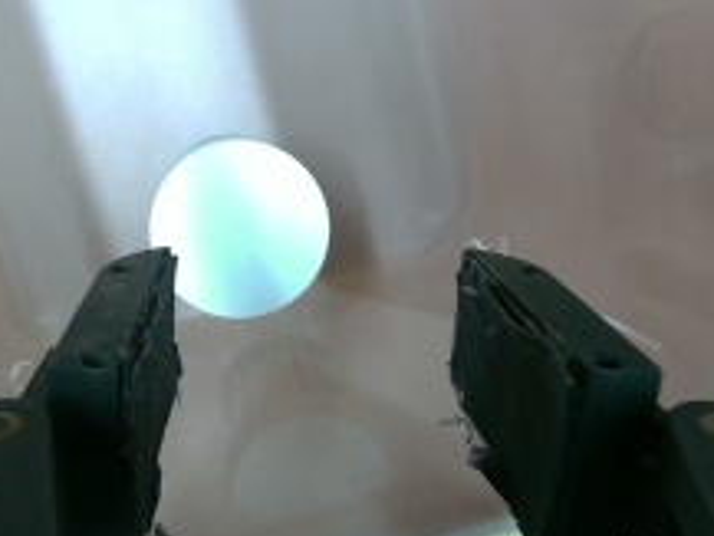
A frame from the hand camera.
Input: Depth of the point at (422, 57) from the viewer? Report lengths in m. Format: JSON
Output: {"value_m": 0.214}
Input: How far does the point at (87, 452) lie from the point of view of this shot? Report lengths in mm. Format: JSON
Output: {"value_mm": 71}
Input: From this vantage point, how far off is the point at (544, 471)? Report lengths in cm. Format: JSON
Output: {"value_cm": 7.4}
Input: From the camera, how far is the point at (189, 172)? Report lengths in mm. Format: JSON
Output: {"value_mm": 155}
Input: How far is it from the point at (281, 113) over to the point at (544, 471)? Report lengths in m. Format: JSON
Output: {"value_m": 0.155}
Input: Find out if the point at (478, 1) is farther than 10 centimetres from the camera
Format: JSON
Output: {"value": true}
